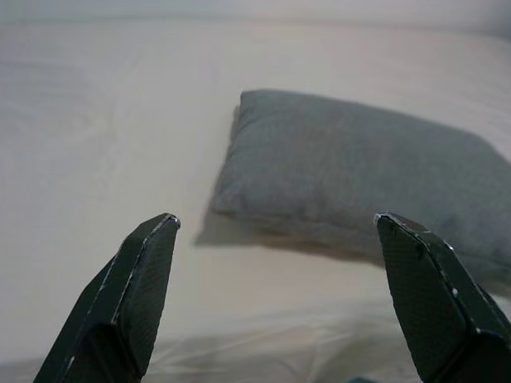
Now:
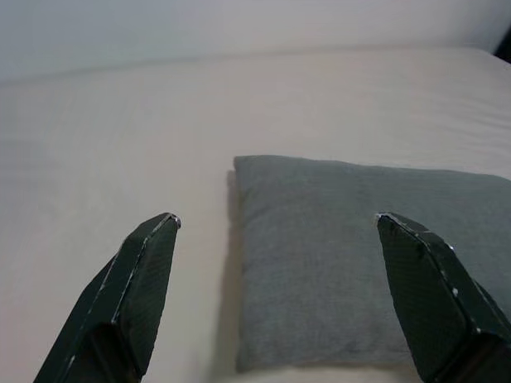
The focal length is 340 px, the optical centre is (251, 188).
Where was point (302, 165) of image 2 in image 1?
[296, 94]
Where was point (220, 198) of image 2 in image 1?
[228, 124]
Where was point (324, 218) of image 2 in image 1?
[302, 126]
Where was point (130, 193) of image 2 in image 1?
[153, 112]
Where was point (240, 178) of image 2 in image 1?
[244, 101]
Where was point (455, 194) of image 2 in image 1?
[417, 127]
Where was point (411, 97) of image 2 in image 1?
[419, 68]
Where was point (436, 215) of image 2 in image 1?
[394, 136]
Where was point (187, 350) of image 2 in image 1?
[184, 221]
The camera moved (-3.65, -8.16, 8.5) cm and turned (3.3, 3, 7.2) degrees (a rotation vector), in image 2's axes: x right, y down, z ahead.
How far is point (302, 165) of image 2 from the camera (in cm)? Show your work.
In image 1: (296, 94)
Lens distortion: small
With the camera's turn undone = (296, 94) rotated by (-3.3, -3, -7.2) degrees = (267, 111)
Disparity in y = 111 − 165 = -54 px
Pixels from centre = 111 − 188 = -77 px
Depth = (focal length × move down − pixels from centre × move ahead) ÷ disparity = (340 × (-8.16) − (-77) × 8.5) ÷ (-54) = (-2774.4 − (-654.5)) ÷ (-54) = -2119.9 ÷ (-54) = 39.3 cm
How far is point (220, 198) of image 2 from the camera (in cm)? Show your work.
In image 1: (228, 124)
Lens distortion: small
With the camera's turn undone = (228, 124) rotated by (-3.3, -3, -7.2) degrees = (204, 148)
Disparity in y = 148 − 198 = -50 px
Pixels from centre = 148 − 188 = -40 px
Depth = (focal length × move down − pixels from centre × move ahead) ÷ disparity = (340 × (-8.16) − (-40) × 8.5) ÷ (-50) = (-2774.4 − (-340)) ÷ (-50) = -2434.4 ÷ (-50) = 48.7 cm
